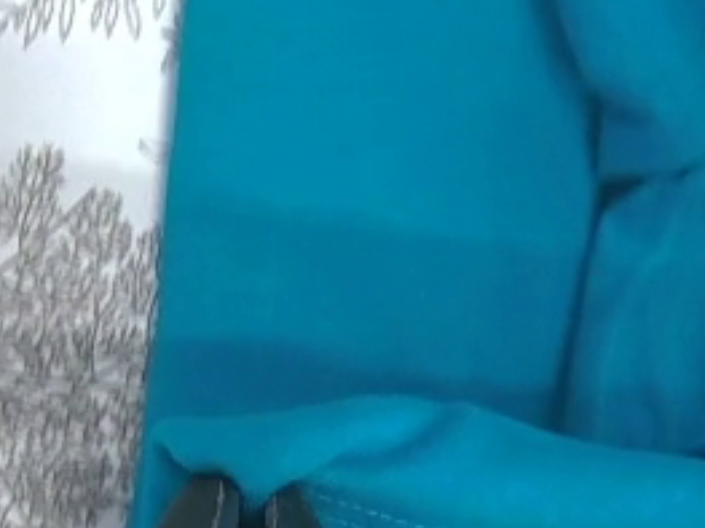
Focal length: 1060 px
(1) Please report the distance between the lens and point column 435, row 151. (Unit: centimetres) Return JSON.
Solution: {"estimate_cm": 21.0}
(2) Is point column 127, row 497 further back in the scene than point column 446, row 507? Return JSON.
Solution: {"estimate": true}
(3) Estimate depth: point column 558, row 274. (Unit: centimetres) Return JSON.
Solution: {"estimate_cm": 21.9}
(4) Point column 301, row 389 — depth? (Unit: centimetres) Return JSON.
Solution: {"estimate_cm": 20.8}
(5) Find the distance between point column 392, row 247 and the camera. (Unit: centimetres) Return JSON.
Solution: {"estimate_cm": 21.0}
